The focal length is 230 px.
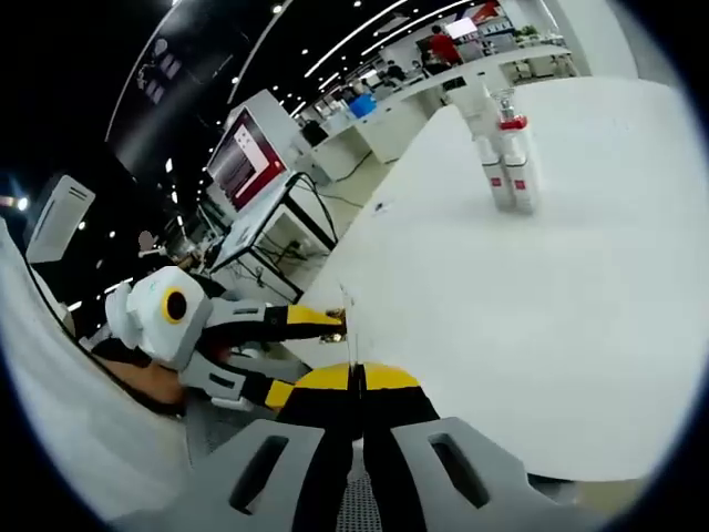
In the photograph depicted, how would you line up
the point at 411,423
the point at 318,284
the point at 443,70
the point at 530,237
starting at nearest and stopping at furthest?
the point at 411,423, the point at 530,237, the point at 318,284, the point at 443,70

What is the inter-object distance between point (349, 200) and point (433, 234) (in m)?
2.703

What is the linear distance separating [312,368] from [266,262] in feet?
4.429

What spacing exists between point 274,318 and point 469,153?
1.758ft

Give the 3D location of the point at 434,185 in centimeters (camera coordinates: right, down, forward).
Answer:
(16.8, -16.4, 46.8)

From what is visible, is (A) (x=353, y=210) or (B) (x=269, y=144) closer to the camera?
(B) (x=269, y=144)

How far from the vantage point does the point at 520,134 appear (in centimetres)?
20.7

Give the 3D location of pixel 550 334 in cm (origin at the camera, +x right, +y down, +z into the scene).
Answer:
(18.6, 7.0, 16.1)

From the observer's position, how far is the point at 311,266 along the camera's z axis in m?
2.206

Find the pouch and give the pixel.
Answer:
(350, 344)

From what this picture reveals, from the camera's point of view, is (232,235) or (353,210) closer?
(232,235)

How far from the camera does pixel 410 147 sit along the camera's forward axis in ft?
2.381

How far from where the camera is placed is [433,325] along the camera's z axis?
263mm

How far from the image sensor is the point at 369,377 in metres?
0.090

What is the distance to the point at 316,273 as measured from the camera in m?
2.075

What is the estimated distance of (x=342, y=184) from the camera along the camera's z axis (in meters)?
3.633

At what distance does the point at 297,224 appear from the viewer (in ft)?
6.464

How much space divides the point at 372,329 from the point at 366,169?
3.524 m
